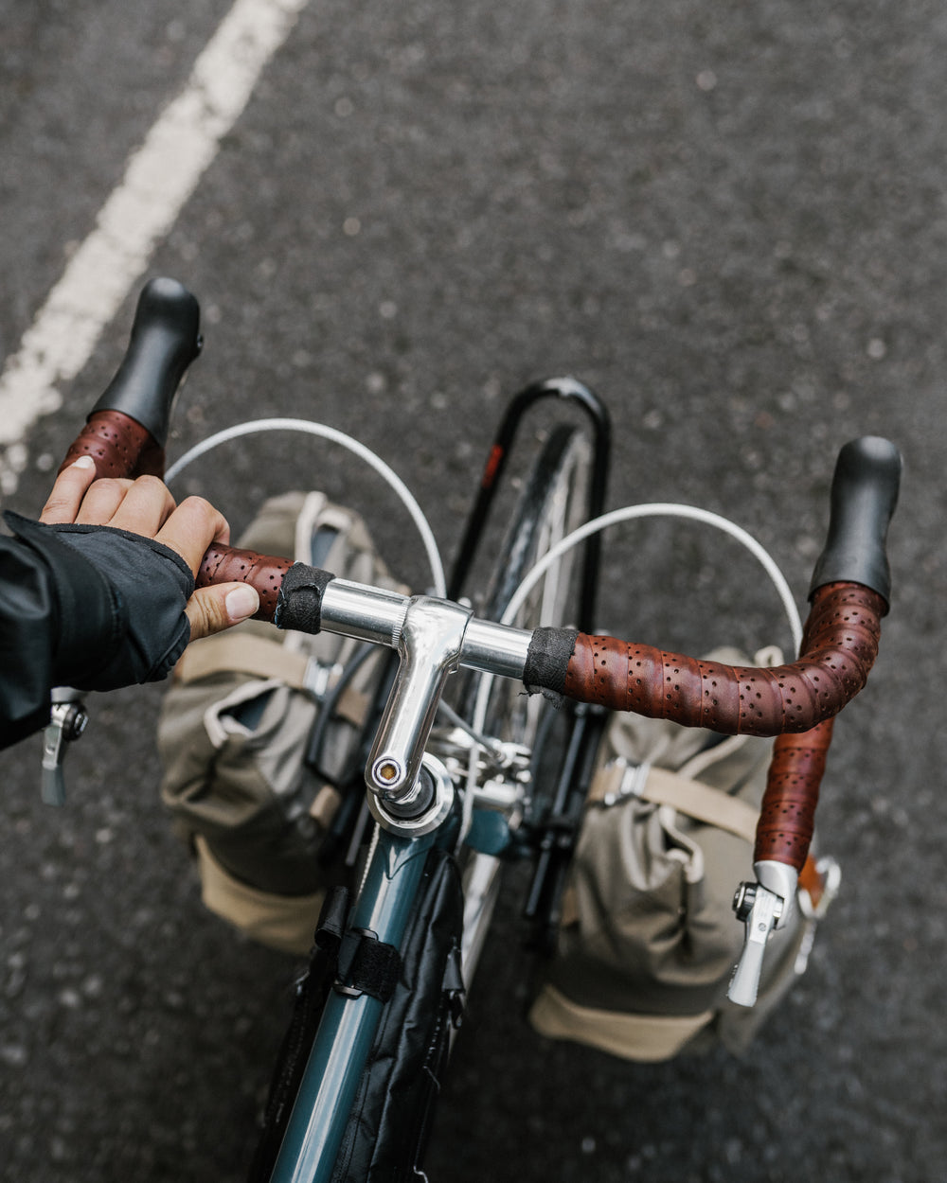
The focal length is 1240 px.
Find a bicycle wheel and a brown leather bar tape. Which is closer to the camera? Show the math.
Bicycle wheel: at (543, 605), depth ≈ 107.2 cm
Brown leather bar tape: at (739, 685), depth ≈ 63.9 cm
Compare the depths: 63.9 < 107.2
Closer: brown leather bar tape
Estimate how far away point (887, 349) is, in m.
1.338
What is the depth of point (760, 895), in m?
0.698
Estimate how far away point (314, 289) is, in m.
1.356
